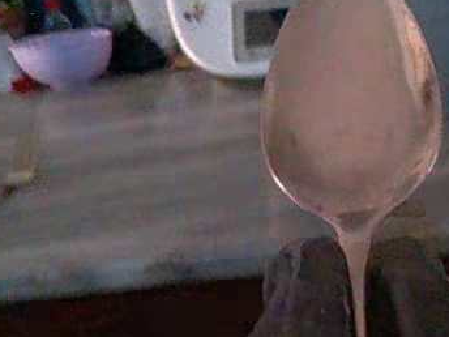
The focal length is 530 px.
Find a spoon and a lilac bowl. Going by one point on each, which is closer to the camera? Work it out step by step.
Spoon: pixel (350, 127), depth ≈ 11.2 cm
Lilac bowl: pixel (43, 51), depth ≈ 70.7 cm
Comparison: 11.2 < 70.7
Closer: spoon
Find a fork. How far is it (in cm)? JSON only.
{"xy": [20, 175], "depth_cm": 44.0}
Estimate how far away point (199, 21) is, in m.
0.653
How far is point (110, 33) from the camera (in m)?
0.767
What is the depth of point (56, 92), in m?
0.739
